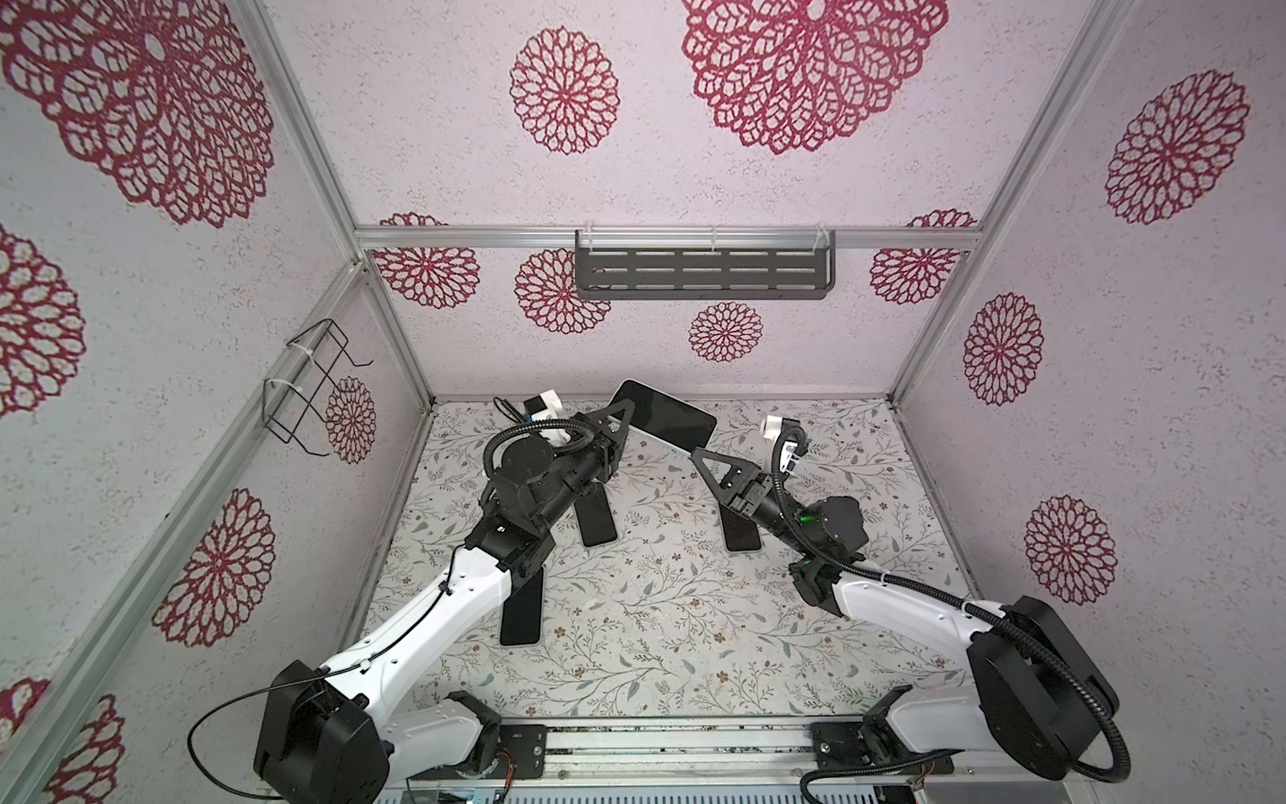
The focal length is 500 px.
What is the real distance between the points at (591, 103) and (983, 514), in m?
1.04
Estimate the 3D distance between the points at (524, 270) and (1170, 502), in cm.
107.9
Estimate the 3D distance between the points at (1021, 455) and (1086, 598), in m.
0.25
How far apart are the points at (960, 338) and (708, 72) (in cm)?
73.4
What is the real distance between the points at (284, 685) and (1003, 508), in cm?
111.0
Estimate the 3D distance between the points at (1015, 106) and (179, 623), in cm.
140.3
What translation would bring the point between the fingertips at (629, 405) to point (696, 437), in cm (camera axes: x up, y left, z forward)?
-4.5, -9.1, -2.2
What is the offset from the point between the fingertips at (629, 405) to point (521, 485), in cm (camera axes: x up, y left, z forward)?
-9.8, 10.9, -17.8
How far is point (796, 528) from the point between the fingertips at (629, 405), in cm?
27.6
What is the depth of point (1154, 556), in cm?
66.7
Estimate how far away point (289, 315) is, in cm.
79.5
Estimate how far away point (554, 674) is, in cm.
83.4
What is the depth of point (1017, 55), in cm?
74.8
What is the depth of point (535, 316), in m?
1.10
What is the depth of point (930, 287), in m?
1.05
